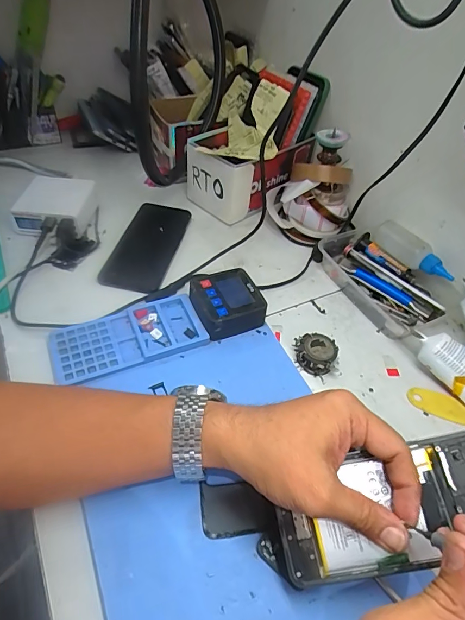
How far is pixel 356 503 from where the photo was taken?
248mm

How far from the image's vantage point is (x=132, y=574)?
0.883ft

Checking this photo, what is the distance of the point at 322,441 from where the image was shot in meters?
0.247

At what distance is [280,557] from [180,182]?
53.1cm

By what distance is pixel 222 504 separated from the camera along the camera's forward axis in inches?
11.93

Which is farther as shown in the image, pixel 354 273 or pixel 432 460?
pixel 354 273

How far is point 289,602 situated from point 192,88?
701 mm

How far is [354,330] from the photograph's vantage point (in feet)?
1.481

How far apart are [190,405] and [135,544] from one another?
0.108m

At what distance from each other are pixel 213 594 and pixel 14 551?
27.4 centimetres

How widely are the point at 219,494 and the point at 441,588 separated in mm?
165

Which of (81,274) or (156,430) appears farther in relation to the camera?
(81,274)

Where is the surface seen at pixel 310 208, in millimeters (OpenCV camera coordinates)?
(105, -137, 521)

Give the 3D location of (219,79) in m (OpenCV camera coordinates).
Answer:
(-0.018, -0.321, 0.539)

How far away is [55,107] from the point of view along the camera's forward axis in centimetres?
64.1

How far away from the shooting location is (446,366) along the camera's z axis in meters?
0.389

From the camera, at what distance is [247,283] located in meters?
0.429

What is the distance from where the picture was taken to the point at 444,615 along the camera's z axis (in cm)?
17.8

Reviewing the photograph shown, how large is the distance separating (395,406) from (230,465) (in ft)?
0.696

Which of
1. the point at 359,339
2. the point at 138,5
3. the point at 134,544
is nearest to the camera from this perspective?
the point at 134,544

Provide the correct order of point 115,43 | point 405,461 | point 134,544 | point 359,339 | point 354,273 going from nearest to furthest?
point 405,461
point 134,544
point 359,339
point 354,273
point 115,43

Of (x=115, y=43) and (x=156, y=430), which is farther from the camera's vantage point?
(x=115, y=43)

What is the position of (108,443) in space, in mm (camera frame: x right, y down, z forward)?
(-86, 93, 269)
